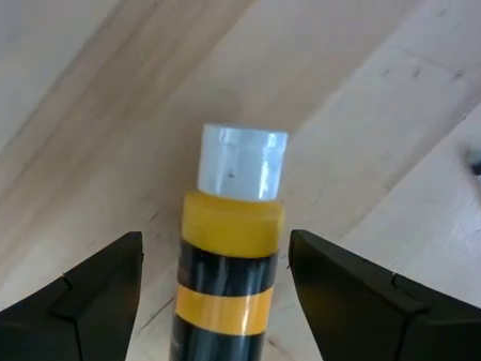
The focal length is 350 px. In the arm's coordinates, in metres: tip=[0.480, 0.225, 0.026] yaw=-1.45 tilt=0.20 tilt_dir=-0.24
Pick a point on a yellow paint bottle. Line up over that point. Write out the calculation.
Yellow paint bottle: at (231, 272)
Spot straight below the gripper: (222, 251)
Error right in the image: about 0.002 m
Error up in the image: about -0.003 m
Image right, in the arm's axes = (cos(yaw), sin(yaw)) = (cos(-1.45), sin(-1.45)) = (0.121, -0.993)
Image up, in the arm's axes = (-sin(yaw), cos(yaw)) = (0.993, 0.121)
Move = error right * image right + error up * image up = 0.002 * (0.121, -0.993) + (-0.003) * (0.993, 0.121) = (-0.003, -0.002) m
Target = tip + move = (0.480, 0.225) + (-0.003, -0.002) = (0.477, 0.223) m
Length of the move = sqrt((-0.003)^2 + (-0.002)^2) = 0.004 m
Already lined up (within 0.02 m)? 0.004 < 0.02, so yes
